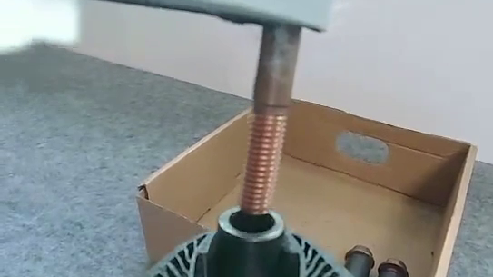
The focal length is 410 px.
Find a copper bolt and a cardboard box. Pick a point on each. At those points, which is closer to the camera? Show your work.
Copper bolt: pixel (281, 39), depth ≈ 9.7 cm
Cardboard box: pixel (398, 204), depth ≈ 36.0 cm
Depths: 9.7 < 36.0
Closer to the camera: copper bolt
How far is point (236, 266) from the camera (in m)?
0.114
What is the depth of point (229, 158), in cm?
33.7
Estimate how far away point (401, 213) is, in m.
0.350
